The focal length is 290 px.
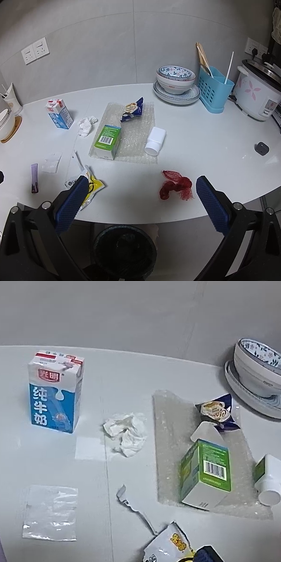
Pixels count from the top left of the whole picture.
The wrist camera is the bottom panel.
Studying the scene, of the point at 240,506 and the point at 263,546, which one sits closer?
the point at 263,546

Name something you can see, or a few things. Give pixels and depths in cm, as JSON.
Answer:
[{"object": "blue milk carton", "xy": [53, 398], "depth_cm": 37.1}]

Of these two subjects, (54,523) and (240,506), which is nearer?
(54,523)

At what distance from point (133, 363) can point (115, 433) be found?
225mm

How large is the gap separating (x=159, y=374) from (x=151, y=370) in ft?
0.059

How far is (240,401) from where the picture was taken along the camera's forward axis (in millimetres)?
588

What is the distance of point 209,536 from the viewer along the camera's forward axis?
0.338m

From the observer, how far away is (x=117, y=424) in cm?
41.7

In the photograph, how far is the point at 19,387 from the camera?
1.515 ft

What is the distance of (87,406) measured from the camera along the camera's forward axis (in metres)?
0.461

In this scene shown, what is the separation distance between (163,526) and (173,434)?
15.2 centimetres

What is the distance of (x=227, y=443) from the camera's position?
0.474 meters

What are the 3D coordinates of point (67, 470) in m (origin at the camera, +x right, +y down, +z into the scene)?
(-0.093, 0.062, 0.359)

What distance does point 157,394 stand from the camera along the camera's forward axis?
0.503m

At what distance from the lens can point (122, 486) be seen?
1.182 ft

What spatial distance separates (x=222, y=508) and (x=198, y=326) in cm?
39.2

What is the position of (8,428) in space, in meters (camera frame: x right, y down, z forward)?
(-0.189, 0.005, 0.390)

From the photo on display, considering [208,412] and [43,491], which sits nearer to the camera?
[43,491]
